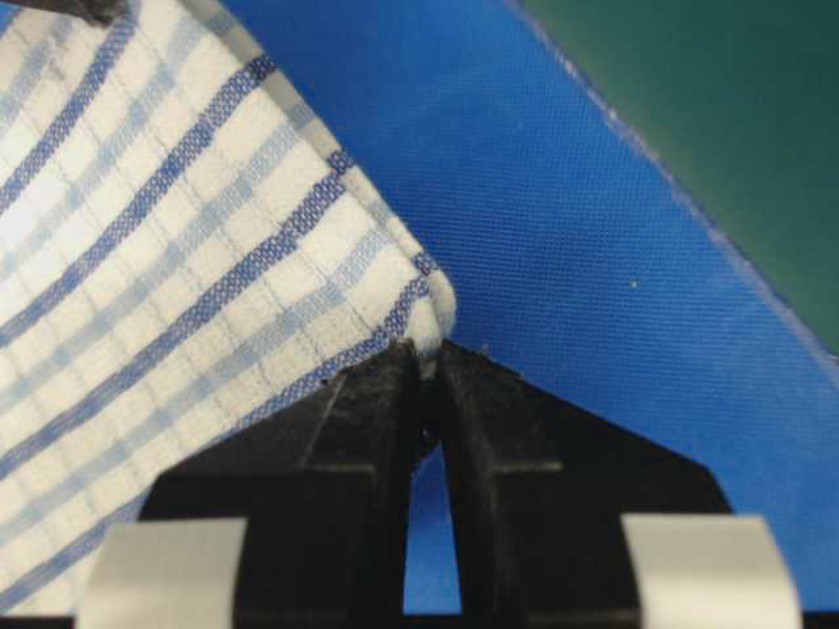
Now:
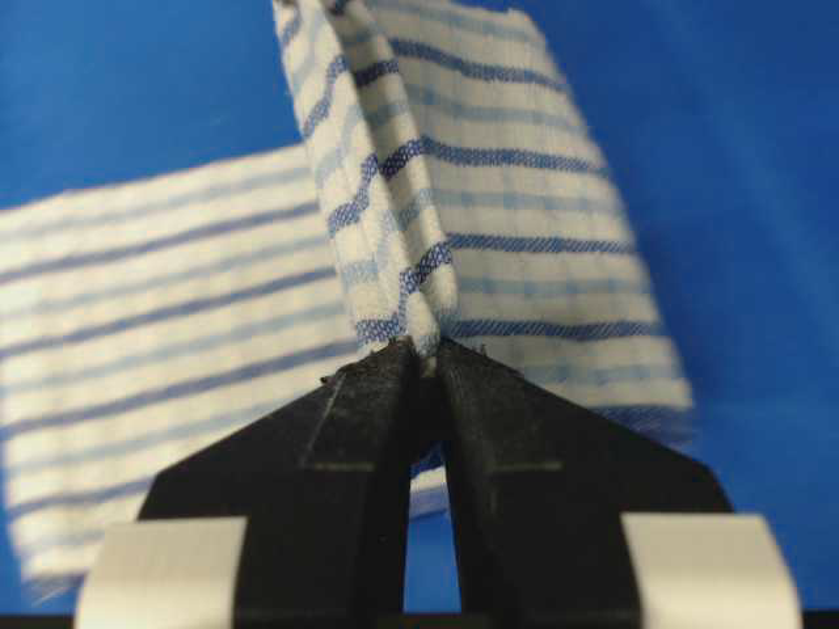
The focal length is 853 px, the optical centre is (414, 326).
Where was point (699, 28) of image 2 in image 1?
out of view
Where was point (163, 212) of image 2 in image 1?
out of view
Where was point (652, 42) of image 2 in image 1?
out of view
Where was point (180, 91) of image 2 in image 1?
out of view
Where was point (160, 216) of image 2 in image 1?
out of view
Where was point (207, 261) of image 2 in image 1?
out of view
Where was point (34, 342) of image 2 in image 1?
out of view
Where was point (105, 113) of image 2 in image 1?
out of view
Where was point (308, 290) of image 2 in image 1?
out of view
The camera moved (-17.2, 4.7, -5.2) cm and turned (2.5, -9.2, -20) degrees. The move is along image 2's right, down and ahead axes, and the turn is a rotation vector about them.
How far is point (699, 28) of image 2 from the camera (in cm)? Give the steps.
Match in image 1: out of view, so can't triangulate
Estimated depth: about 30.2 cm
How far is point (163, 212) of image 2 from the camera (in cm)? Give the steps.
Match in image 1: out of view, so can't triangulate
Estimated depth: about 28.6 cm
